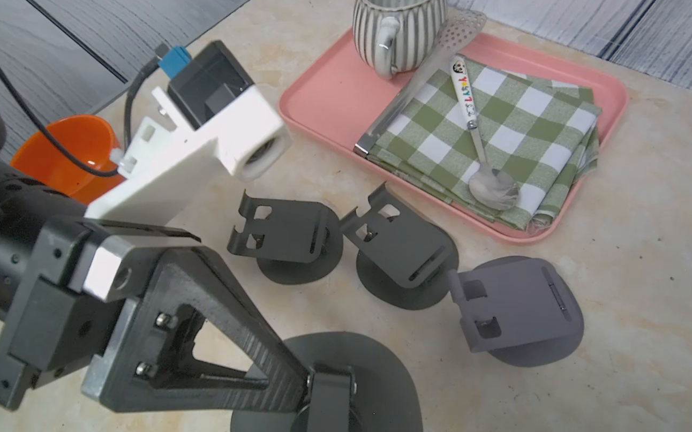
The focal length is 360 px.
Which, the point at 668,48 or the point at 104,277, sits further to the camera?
the point at 668,48

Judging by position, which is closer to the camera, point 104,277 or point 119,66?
point 104,277

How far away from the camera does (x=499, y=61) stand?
42.9 centimetres

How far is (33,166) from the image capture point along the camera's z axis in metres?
0.349

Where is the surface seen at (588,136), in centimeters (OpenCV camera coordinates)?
(21.1, -6.3, 34.4)

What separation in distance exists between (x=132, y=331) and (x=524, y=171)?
12.61 inches

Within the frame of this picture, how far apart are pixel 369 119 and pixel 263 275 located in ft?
0.638

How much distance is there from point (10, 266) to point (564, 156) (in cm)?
38.7

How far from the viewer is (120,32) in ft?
1.616

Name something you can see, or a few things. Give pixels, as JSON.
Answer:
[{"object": "phone stand", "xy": [373, 390]}]

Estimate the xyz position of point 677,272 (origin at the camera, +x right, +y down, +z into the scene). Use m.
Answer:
(0.248, 0.041, 0.293)

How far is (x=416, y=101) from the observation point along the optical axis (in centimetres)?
37.7

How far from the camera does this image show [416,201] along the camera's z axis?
1.129 feet

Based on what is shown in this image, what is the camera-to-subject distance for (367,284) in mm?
305

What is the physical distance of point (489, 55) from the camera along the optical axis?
0.436m

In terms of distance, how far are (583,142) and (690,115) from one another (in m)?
0.117

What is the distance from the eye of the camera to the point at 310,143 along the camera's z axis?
392 millimetres

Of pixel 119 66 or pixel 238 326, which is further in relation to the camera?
pixel 119 66
